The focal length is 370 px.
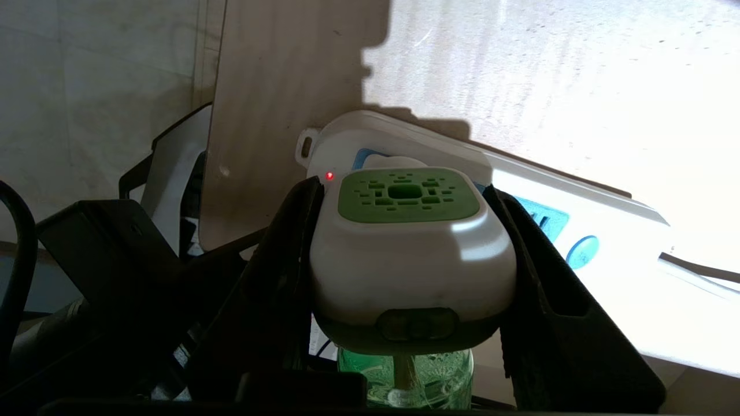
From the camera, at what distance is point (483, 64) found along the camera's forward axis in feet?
0.564

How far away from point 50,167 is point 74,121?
0.595 feet

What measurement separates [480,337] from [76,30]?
123.7 cm

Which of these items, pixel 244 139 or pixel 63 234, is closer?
pixel 63 234

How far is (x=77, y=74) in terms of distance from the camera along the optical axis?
3.183 feet

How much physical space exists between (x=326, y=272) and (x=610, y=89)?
172mm

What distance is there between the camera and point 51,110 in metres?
1.011

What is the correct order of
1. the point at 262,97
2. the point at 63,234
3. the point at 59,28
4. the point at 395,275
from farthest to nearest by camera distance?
the point at 59,28, the point at 262,97, the point at 63,234, the point at 395,275

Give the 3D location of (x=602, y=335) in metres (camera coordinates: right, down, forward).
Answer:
(0.042, 0.023, 0.068)

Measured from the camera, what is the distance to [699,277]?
0.214 m

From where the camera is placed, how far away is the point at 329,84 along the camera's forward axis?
0.575 ft

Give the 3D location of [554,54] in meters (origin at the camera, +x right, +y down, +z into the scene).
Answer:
(0.084, -0.072, 0.170)

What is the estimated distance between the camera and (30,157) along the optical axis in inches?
42.23

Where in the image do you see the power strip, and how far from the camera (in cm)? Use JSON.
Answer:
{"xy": [583, 199], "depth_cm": 17.2}

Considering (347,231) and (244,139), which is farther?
(244,139)

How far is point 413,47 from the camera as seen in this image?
0.556ft

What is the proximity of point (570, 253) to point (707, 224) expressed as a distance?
91mm

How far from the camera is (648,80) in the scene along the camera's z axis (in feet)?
0.572
